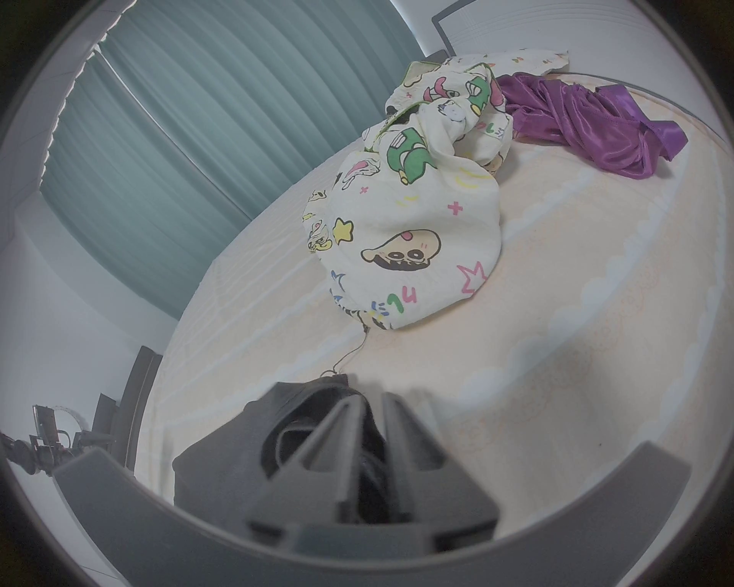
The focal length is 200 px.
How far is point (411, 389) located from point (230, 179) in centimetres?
164.5

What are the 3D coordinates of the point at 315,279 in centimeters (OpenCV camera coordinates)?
(-5.9, -1.7, 22.8)

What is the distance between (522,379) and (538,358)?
0.046 ft

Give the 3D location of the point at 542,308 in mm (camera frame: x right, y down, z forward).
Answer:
(99, 8, 89)

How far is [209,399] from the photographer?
0.214 metres

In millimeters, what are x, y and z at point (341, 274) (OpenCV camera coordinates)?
(-19, -14, 144)

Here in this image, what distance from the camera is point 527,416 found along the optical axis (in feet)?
0.221

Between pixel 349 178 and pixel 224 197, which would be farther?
pixel 224 197

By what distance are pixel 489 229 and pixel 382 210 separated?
71 millimetres

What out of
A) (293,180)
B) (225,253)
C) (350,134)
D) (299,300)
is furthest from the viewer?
(293,180)

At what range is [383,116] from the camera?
1.068 m

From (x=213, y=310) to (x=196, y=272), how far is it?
5.306 feet

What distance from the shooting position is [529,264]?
106mm

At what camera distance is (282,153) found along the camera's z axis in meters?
1.099

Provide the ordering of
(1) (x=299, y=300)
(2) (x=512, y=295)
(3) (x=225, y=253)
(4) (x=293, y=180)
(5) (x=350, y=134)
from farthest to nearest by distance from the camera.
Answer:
(4) (x=293, y=180)
(5) (x=350, y=134)
(3) (x=225, y=253)
(1) (x=299, y=300)
(2) (x=512, y=295)

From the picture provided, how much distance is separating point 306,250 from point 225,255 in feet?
2.960

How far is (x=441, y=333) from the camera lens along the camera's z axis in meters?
0.116

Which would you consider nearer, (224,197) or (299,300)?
(299,300)

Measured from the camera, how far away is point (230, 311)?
13.38 inches

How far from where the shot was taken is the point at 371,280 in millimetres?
123

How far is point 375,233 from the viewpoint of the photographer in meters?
0.138

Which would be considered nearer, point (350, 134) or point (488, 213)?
point (488, 213)

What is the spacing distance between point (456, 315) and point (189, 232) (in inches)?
76.53
